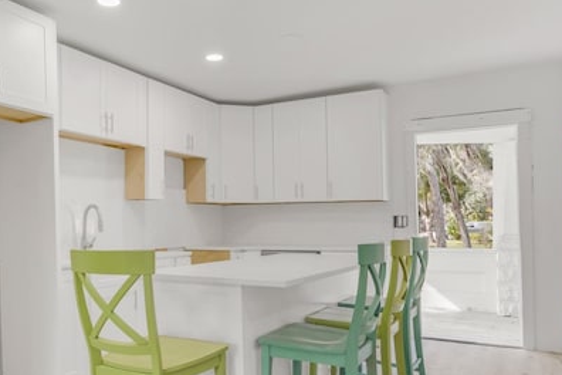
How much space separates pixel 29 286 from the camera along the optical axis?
10.1ft

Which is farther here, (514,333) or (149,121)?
(514,333)

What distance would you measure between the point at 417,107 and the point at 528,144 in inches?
38.1

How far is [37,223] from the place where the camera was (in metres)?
3.08

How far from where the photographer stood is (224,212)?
19.7 ft

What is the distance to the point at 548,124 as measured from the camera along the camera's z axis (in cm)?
475

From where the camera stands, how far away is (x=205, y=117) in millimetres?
5250

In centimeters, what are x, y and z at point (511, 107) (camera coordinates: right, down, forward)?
(192, -66, 485)

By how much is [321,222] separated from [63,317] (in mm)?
3043

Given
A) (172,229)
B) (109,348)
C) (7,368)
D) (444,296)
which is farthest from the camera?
(444,296)

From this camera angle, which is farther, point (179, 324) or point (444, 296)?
point (444, 296)

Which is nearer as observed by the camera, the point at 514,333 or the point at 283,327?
the point at 283,327

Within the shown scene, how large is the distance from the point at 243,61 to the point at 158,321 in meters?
2.45

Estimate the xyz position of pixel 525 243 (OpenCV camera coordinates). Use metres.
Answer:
(2.03, 0.48, 4.74)

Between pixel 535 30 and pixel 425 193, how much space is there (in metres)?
4.16

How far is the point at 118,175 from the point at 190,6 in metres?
1.71

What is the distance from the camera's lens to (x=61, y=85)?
11.2ft

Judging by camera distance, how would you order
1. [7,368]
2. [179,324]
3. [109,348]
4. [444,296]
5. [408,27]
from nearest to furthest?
[109,348], [179,324], [7,368], [408,27], [444,296]

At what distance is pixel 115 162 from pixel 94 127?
25.2 inches

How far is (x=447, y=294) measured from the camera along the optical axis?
273 inches

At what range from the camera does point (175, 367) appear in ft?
6.12

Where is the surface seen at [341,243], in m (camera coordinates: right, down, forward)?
(0.58, 0.56, 5.37)

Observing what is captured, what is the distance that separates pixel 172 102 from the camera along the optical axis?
472 centimetres
